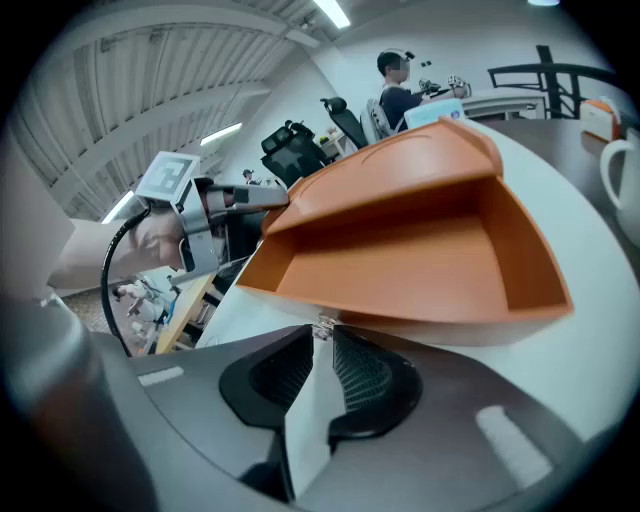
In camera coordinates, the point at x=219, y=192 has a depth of 15.9 cm.
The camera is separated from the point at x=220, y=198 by 16.0 cm.
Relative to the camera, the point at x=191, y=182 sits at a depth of 13.2 cm.
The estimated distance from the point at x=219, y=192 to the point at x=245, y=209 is 4.0 cm.
